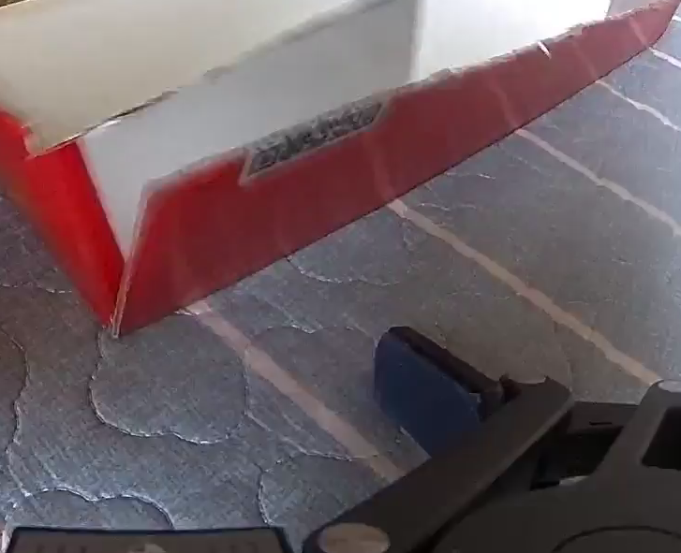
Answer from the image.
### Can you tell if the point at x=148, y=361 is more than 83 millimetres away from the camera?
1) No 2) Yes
2) Yes

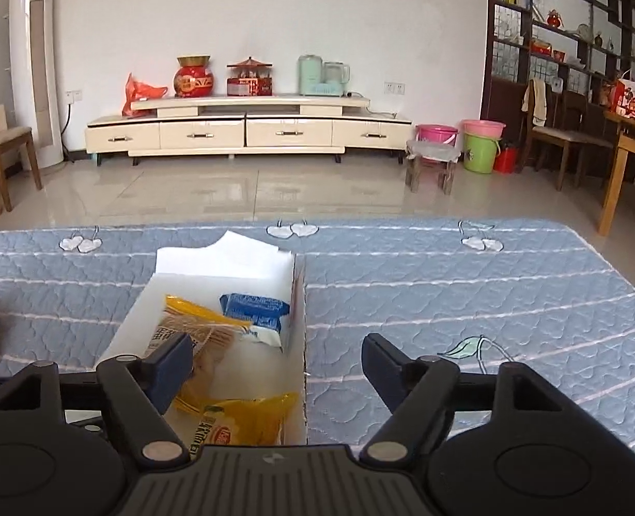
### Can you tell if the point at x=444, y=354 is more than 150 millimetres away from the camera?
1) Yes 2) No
1) Yes

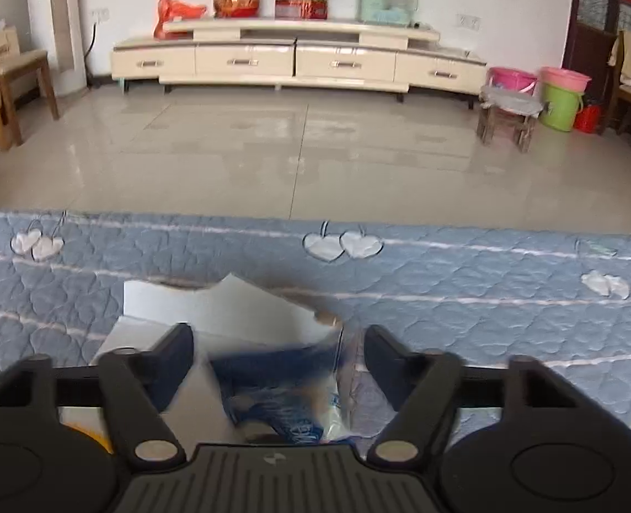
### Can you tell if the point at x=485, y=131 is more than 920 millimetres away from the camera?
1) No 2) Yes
2) Yes

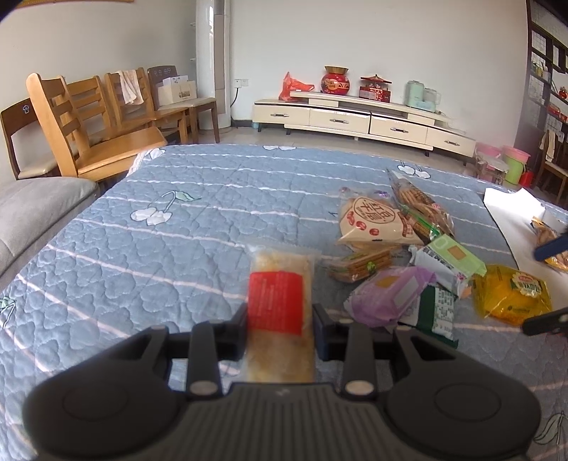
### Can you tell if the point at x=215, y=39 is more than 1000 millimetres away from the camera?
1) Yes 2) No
1) Yes

